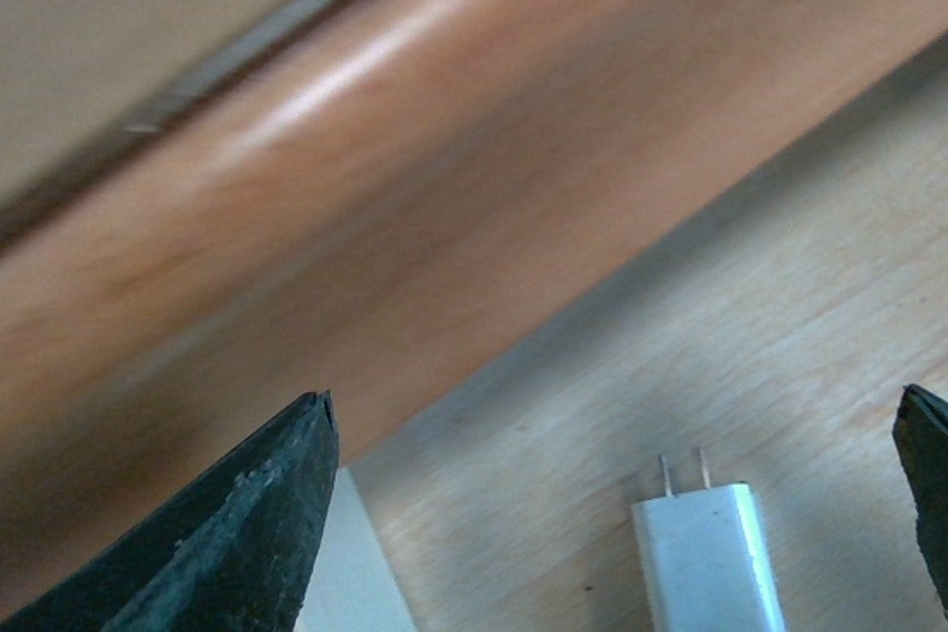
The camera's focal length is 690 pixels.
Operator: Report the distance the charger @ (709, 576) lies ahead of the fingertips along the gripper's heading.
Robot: Approximately 5.6 centimeters.
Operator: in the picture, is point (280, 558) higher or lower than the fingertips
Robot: Lower.
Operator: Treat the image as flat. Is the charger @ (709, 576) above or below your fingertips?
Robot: Below.
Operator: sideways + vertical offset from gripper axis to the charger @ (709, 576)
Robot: Right: 4.3 centimeters / down: 10.9 centimeters.
